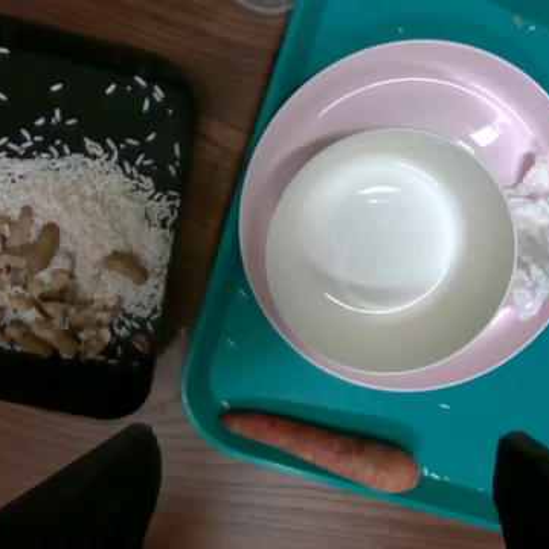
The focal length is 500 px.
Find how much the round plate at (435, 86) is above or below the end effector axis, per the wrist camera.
up by 48mm

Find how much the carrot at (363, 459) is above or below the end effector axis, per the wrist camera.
down by 156mm

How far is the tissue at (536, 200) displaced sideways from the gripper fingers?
right by 112mm

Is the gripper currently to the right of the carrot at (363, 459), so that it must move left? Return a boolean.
false

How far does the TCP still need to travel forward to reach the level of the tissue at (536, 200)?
187mm

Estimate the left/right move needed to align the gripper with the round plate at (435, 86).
right by 55mm

